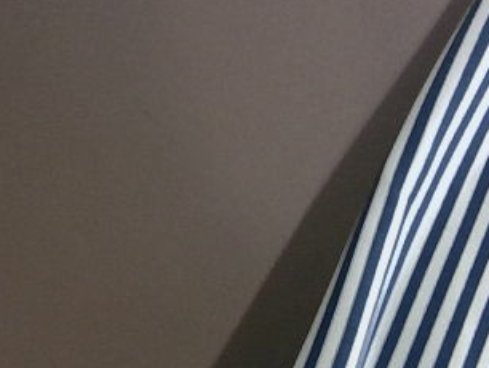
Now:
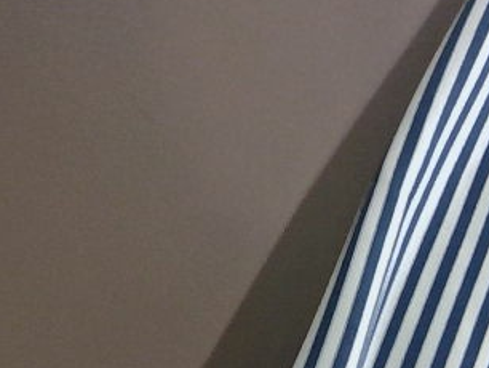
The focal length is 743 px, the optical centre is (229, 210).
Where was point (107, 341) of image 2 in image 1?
[111, 346]
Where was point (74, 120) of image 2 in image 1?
[78, 122]
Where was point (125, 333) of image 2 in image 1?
[129, 338]
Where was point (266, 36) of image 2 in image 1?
[272, 36]
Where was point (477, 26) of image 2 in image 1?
[485, 27]
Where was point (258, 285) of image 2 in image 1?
[263, 289]
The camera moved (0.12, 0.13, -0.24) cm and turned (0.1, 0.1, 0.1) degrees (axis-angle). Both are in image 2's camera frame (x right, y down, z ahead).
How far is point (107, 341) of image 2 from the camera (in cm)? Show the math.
Same point in image 1: (111, 346)
Lens distortion: small
Without the rotation = (111, 346) rotated by (-0.1, -0.1, -0.1) degrees = (110, 348)
Shift in y = 348 − 341 = 7 px, too small to triangulate
Depth ≈ 19.5 cm
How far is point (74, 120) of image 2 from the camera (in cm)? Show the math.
Same point in image 1: (78, 122)
Lens distortion: small
Without the rotation = (78, 122) rotated by (-0.1, -0.1, -0.1) degrees = (77, 124)
Shift in y = 124 − 120 = 4 px, too small to triangulate
Depth ≈ 20.0 cm
